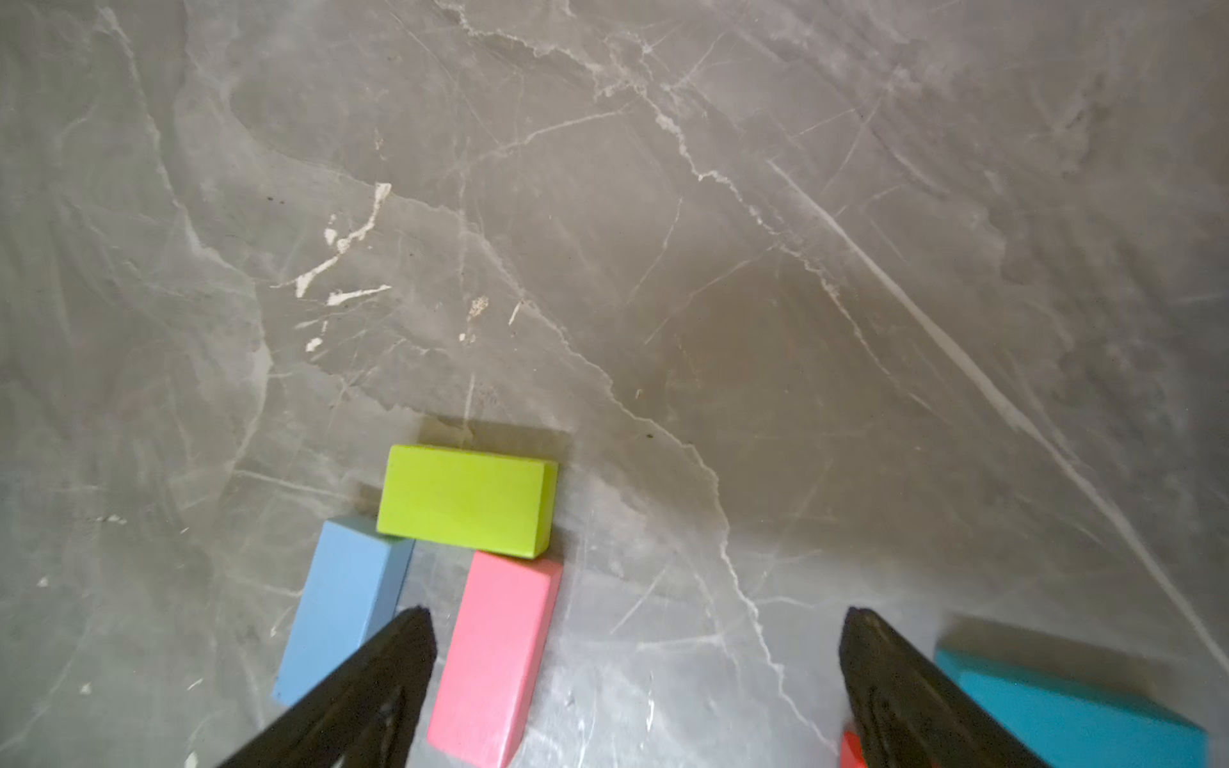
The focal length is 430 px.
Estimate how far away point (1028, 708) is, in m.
0.12
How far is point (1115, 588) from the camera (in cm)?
13.2
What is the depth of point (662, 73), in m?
0.18
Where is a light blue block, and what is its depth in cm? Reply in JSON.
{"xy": [360, 561], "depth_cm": 15.4}
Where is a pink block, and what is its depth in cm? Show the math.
Pixel: (475, 729)
Endpoints: (449, 647), (538, 670)
Size in pixels = sqrt((538 - 449)^2 + (670 - 647)^2) = 92 px
Actual size ≈ 3.1 cm
Depth = focal length * actual size / size in pixels = 430 * 3.1 / 92 = 14.5 cm
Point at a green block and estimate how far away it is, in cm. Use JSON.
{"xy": [471, 500], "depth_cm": 15.1}
